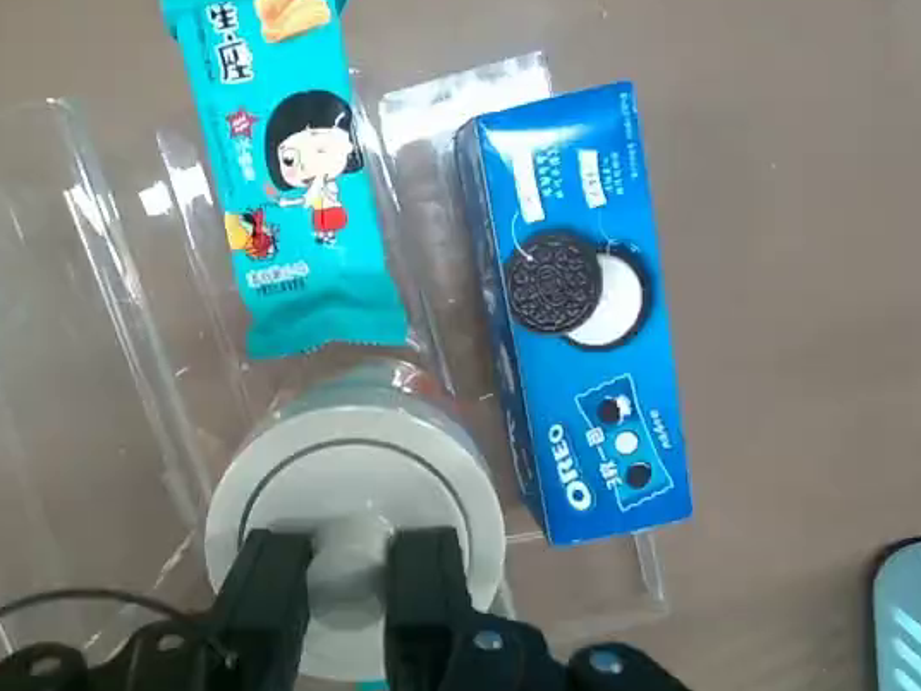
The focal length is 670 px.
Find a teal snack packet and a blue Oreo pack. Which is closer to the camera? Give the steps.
Teal snack packet: pixel (255, 23), depth ≈ 19.5 cm
Blue Oreo pack: pixel (552, 169), depth ≈ 24.6 cm
Compare the depths: 19.5 < 24.6
Closer to the camera: teal snack packet
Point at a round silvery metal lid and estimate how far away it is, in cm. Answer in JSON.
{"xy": [361, 466], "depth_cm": 16.5}
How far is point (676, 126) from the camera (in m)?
0.33
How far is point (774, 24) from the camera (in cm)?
32.2
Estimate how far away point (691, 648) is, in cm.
38.3
